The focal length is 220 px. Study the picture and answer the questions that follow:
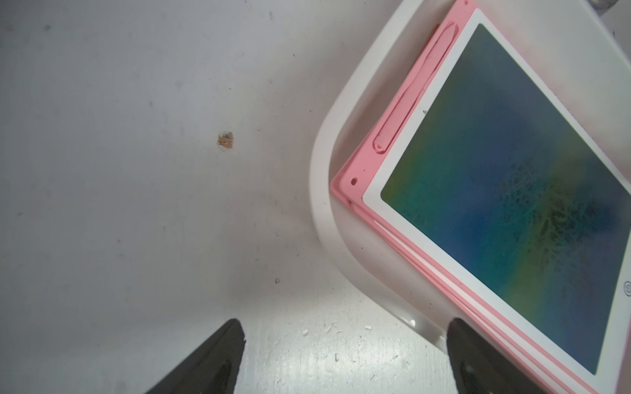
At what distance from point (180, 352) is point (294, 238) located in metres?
0.089

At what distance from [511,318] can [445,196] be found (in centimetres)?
9.8

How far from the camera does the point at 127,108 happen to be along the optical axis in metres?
0.131

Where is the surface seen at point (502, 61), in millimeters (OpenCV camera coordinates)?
(115, -90, 145)

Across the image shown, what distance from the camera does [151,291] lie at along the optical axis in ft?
0.408

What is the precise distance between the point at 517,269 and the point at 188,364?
0.622 ft

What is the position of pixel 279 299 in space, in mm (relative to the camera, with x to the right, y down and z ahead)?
(-32, 58, 147)

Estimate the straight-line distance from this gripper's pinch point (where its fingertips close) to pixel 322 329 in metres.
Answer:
0.064

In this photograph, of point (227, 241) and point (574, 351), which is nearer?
point (227, 241)

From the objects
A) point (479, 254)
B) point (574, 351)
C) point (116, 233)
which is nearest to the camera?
point (116, 233)

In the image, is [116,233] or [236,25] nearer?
[116,233]

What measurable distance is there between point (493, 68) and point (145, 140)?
221 millimetres

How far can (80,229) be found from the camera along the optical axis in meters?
0.118

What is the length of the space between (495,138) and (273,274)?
16.6cm

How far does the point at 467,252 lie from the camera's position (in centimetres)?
14.1

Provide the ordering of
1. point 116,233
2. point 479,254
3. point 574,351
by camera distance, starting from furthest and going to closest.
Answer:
point 574,351
point 479,254
point 116,233

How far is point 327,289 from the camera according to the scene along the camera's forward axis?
0.156m

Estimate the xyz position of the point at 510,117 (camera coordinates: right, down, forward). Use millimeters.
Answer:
(120, -55, 145)

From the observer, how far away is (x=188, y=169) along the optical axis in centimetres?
13.7

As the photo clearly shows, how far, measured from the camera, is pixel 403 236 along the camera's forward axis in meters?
0.136

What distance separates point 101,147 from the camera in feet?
0.409

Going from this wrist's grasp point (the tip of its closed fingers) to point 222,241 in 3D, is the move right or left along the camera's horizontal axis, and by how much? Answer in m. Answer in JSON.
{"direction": "left", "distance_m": 0.067}

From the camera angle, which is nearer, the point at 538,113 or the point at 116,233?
the point at 116,233

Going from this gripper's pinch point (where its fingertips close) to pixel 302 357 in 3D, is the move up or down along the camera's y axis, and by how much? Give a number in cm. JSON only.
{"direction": "down", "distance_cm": 4.3}

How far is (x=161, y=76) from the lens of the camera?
0.453ft

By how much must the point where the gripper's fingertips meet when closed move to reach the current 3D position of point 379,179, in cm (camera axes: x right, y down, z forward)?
(3.0, -6.5, 3.3)

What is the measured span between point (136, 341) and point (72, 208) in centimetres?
7.6
